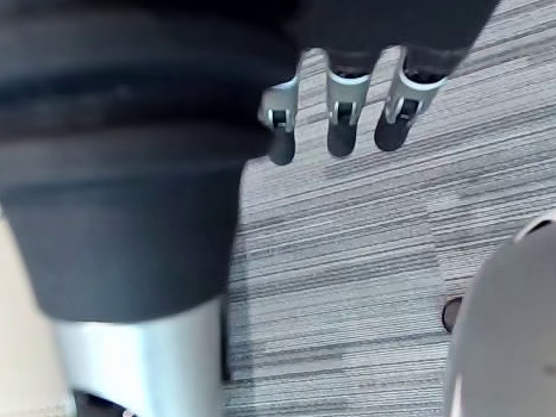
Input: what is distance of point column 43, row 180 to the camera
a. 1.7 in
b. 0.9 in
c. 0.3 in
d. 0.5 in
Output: a. 1.7 in
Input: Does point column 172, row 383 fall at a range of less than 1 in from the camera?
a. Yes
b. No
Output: b. No
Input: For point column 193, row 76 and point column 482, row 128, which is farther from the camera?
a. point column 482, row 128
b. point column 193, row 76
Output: a. point column 482, row 128
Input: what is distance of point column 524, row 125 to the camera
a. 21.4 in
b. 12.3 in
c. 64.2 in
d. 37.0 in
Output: a. 21.4 in
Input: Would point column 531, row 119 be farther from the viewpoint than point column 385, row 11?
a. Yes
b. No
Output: a. Yes
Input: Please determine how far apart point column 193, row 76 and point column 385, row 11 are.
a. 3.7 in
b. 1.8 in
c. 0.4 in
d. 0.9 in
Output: b. 1.8 in
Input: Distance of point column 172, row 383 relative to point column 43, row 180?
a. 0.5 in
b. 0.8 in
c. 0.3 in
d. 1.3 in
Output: d. 1.3 in
